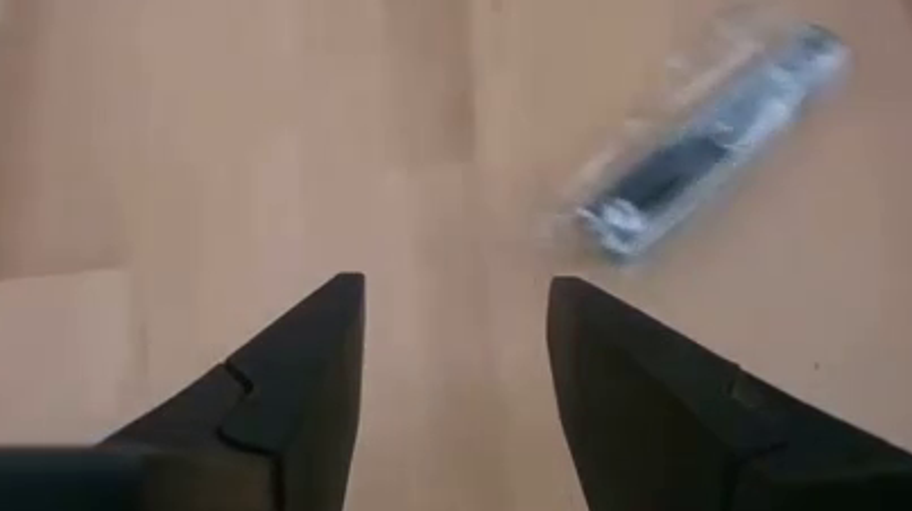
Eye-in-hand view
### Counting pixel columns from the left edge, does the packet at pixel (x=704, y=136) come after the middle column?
yes

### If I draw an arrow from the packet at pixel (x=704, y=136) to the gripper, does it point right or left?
left

